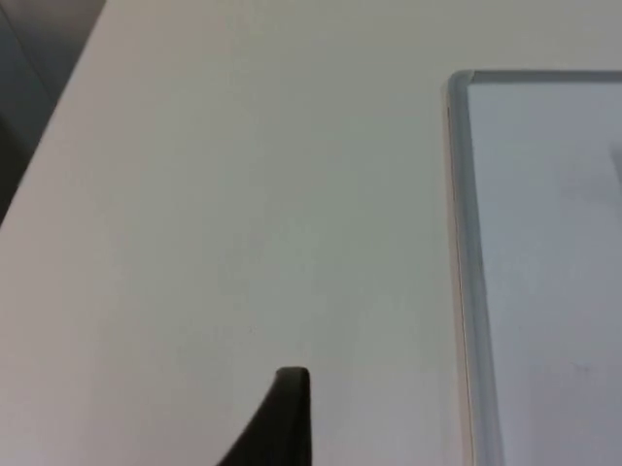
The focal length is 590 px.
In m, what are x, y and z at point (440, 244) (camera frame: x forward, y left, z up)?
(0.455, -0.096, 0.000)

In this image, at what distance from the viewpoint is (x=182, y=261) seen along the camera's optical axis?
17.96 inches

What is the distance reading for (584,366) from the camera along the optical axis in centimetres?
39.1

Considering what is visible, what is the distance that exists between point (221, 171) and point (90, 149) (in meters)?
0.12

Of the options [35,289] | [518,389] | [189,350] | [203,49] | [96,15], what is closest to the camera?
[518,389]

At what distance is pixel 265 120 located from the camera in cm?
54.5

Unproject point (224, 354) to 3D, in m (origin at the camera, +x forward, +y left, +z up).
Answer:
(0.409, 0.062, -0.076)

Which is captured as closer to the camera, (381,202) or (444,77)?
(381,202)

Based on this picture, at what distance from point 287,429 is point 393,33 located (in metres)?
0.58

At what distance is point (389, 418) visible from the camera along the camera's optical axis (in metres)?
0.38

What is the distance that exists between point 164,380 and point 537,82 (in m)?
0.42

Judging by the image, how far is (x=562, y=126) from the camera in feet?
1.70

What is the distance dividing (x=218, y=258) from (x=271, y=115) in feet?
0.54

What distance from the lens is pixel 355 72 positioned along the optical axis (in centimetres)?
57.8

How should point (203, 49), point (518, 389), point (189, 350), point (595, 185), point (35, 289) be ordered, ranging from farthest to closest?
point (203, 49) > point (595, 185) > point (35, 289) > point (189, 350) > point (518, 389)

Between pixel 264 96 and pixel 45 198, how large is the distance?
214 millimetres

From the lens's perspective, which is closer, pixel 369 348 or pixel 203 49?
pixel 369 348

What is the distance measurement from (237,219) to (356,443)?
0.20 meters

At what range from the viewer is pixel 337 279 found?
1.448ft

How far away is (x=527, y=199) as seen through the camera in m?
0.47

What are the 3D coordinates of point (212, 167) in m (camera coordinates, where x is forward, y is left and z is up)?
(0.514, 0.088, 0.066)

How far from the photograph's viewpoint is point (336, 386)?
0.39 meters
